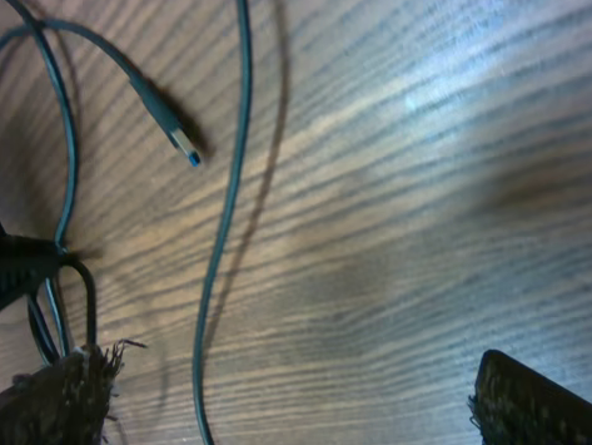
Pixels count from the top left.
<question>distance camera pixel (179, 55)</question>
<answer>6.7 inches.</answer>
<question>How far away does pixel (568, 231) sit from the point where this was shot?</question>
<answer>4.9 inches.</answer>
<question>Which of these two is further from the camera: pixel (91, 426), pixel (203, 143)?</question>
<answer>Pixel (203, 143).</answer>
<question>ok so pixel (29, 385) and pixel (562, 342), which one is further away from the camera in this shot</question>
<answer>Pixel (562, 342).</answer>
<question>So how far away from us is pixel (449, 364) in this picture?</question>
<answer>6.0 inches.</answer>
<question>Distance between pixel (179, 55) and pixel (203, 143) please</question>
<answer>1.5 inches.</answer>
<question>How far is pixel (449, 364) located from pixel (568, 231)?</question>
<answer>2.5 inches.</answer>
